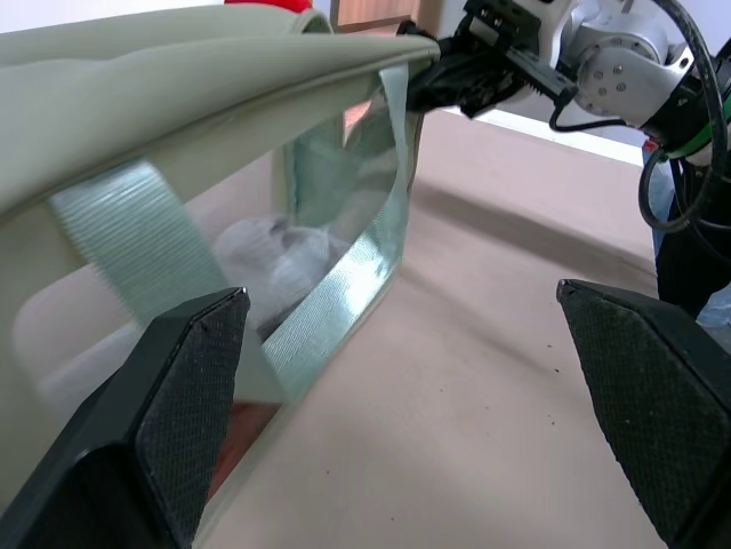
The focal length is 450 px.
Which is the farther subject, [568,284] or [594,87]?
[594,87]

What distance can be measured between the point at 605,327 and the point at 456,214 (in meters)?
0.327

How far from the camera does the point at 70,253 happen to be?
109mm

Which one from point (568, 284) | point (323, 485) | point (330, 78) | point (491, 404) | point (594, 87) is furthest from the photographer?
point (594, 87)

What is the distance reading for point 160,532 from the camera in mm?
62

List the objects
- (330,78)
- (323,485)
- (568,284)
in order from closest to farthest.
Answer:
(568,284)
(330,78)
(323,485)

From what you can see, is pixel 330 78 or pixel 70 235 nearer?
pixel 70 235

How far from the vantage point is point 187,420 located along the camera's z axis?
6.9 cm

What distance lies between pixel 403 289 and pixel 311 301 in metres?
0.107

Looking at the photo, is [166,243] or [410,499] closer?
[166,243]

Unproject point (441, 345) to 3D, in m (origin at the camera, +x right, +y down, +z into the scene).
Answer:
(0.045, 0.043, 0.272)

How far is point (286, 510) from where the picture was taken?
7.23 inches

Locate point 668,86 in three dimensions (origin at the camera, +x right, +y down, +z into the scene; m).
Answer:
(0.189, -0.118, 0.281)

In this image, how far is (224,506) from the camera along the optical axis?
0.182 meters

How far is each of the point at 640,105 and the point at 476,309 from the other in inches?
6.73

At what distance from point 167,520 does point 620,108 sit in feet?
1.126

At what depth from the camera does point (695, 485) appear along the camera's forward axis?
0.062 m

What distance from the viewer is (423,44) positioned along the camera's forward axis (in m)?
0.217

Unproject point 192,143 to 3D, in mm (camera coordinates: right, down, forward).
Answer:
(-48, -36, 125)

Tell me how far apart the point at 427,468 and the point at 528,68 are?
216 mm

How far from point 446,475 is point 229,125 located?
0.561 feet

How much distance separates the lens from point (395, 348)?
0.265 meters

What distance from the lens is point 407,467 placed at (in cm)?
20.6
